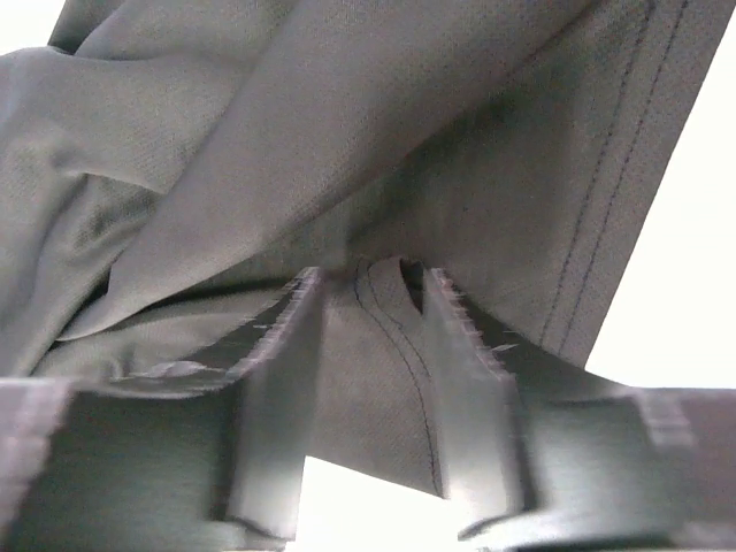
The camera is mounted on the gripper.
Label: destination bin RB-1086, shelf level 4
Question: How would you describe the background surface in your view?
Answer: Plain, bright white

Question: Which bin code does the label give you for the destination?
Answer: RB-1086

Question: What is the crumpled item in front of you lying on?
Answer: A plain white surface

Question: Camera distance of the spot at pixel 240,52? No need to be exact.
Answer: Roughly 0.19 m.

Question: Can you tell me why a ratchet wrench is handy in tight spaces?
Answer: It can turn a fastener with short back-and-forth swings without being lifted off and repositioned.

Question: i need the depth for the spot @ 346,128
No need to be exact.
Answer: I'd estimate 0.16 m.

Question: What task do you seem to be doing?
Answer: Handling or folding fabric

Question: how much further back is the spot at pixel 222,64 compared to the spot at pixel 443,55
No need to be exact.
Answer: 0.05 m farther.

